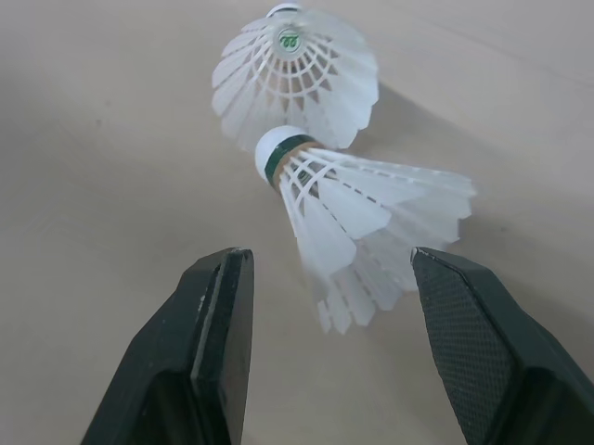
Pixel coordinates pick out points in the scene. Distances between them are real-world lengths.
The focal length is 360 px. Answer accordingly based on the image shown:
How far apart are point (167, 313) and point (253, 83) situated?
13.6 centimetres

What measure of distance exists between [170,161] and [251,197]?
0.043m

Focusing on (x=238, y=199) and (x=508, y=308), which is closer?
(x=508, y=308)

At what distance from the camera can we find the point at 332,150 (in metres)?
0.163

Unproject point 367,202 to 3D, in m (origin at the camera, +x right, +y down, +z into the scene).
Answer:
(0.025, -0.008, 0.128)

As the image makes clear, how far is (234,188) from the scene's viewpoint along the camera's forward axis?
0.539 feet

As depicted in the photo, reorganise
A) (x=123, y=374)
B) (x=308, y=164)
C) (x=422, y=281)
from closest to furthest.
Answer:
1. (x=123, y=374)
2. (x=422, y=281)
3. (x=308, y=164)

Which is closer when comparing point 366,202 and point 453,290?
point 453,290

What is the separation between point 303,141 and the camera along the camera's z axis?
0.147m

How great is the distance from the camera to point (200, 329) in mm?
62

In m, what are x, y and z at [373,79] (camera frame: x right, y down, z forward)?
(0.032, -0.062, 0.153)

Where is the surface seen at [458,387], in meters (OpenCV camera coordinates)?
(0.034, 0.034, 0.075)

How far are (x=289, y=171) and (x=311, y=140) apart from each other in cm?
1.8

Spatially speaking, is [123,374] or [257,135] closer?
[123,374]

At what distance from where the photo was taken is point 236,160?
0.568 ft

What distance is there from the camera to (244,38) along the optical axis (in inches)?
6.93

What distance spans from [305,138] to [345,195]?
3.4 centimetres

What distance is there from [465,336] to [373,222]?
5.7 cm

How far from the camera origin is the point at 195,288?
7.0cm

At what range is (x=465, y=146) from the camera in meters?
0.165

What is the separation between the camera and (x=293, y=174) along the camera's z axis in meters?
0.142

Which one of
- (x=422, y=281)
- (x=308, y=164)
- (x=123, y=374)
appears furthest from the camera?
(x=308, y=164)
